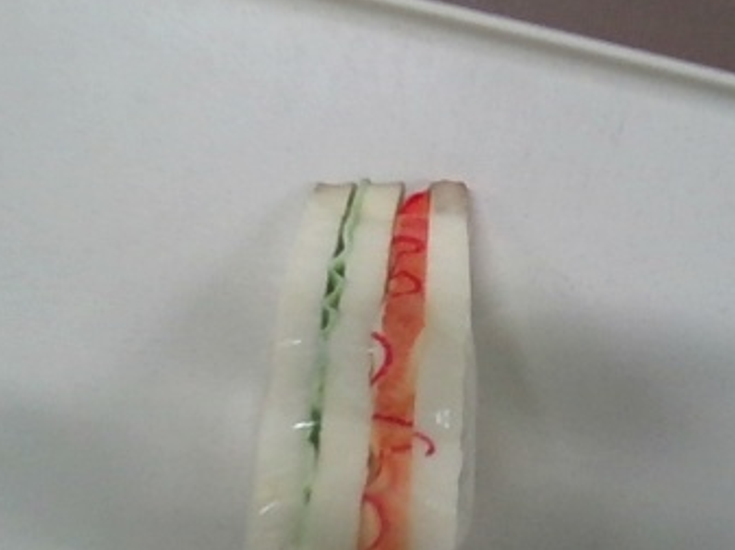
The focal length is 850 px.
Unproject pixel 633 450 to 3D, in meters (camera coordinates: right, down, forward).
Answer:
(0.088, 0.058, 0.270)

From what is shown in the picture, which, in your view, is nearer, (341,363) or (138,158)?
(341,363)

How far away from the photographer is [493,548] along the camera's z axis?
0.913 feet

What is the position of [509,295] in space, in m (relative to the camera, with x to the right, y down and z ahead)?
(0.045, 0.007, 0.266)

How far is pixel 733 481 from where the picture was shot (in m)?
0.268

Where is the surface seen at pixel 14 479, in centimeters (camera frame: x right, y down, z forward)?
(-11.7, 6.8, 28.7)

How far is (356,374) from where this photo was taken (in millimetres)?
215

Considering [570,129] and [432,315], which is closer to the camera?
[432,315]

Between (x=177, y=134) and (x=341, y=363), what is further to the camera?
(x=177, y=134)

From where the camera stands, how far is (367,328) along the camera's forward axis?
0.724 feet

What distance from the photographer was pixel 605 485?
27.2 cm

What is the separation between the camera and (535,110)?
0.847 ft

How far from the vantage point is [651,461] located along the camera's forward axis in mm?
270

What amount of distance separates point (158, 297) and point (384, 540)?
115 mm

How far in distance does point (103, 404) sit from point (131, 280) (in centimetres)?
4.3

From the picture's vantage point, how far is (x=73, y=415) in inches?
11.11

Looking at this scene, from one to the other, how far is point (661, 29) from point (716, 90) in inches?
0.97

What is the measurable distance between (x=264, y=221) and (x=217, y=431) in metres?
0.070

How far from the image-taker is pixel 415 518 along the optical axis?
0.663 ft

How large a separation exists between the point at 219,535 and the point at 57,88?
149mm

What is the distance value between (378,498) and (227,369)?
9.0cm
